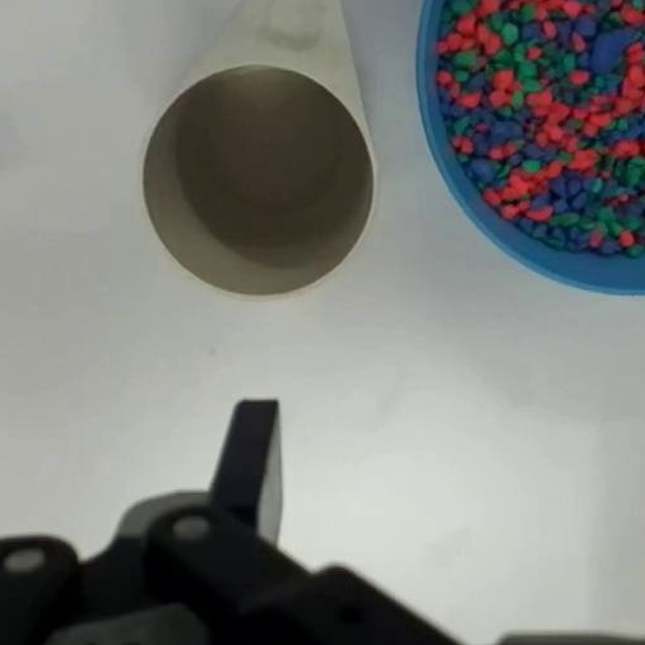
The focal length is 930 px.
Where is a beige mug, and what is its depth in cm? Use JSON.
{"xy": [260, 166], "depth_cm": 39.8}
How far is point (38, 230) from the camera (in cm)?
40.4
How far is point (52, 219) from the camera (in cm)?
40.3
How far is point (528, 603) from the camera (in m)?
0.48
